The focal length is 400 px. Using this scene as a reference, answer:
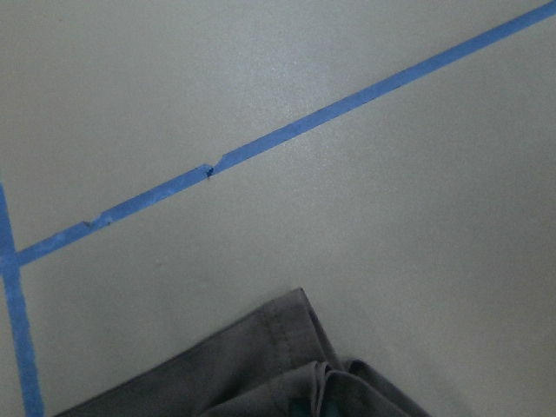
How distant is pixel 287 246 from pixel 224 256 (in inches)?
1.39

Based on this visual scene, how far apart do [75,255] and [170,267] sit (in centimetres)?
5.8

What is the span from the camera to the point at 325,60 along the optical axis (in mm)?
271

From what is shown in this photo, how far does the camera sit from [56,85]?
0.943 feet

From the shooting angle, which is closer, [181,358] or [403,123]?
[181,358]

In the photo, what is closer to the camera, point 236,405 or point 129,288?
point 236,405

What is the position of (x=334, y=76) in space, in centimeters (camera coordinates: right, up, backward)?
(3.7, 8.6, -26.4)

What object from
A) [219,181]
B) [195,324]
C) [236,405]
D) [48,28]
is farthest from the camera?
[48,28]

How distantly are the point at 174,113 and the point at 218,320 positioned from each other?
0.139 meters

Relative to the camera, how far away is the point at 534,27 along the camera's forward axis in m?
0.265

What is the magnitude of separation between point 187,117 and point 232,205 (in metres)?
0.073

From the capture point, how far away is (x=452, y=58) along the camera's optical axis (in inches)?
10.27

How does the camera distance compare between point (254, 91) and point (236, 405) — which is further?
point (254, 91)

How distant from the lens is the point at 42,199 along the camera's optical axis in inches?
9.77

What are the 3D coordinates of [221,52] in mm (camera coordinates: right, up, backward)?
(-41, 109, -283)

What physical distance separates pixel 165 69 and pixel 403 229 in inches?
7.66

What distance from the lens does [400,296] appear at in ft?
0.662

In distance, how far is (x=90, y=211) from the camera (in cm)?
24.1

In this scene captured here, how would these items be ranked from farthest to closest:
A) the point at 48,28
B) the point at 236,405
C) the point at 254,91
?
the point at 48,28
the point at 254,91
the point at 236,405

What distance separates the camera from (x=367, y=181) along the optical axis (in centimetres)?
23.0

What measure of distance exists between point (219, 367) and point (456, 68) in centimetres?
22.9

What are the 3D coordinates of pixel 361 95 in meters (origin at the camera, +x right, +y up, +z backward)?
(0.053, 0.071, -0.255)

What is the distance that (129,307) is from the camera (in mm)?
215
